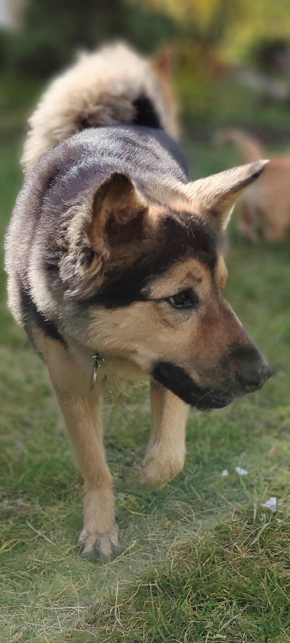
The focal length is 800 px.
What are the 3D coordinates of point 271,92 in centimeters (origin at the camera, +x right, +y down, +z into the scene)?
(200, -362, 1257)

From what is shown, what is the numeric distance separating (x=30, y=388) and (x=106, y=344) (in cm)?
180

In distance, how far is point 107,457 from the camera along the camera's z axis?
336 cm

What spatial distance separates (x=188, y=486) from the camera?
123 inches

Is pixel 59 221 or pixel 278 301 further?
pixel 278 301

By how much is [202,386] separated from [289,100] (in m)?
10.8

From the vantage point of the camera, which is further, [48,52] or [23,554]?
[48,52]

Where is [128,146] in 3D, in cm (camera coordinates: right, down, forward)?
(-6, -61, 283)

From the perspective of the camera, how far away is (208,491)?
3.10 metres

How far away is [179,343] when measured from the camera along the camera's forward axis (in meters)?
2.31

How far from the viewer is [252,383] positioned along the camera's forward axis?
7.61ft

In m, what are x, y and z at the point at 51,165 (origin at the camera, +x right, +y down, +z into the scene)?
(-0.32, -0.53, 2.74)

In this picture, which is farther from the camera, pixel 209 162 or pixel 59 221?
pixel 209 162

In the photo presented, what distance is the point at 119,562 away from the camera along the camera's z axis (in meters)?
2.75

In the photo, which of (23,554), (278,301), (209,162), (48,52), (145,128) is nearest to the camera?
(23,554)

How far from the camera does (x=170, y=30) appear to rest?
11968mm

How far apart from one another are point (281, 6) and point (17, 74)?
8.44 m

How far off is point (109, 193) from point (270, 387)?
6.53 feet

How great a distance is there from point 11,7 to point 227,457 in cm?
1560

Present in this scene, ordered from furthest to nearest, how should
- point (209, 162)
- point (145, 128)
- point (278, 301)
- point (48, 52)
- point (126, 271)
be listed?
point (48, 52)
point (209, 162)
point (278, 301)
point (145, 128)
point (126, 271)

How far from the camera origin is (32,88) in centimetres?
1140

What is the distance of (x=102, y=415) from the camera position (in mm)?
3411

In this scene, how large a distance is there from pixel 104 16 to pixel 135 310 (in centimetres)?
948
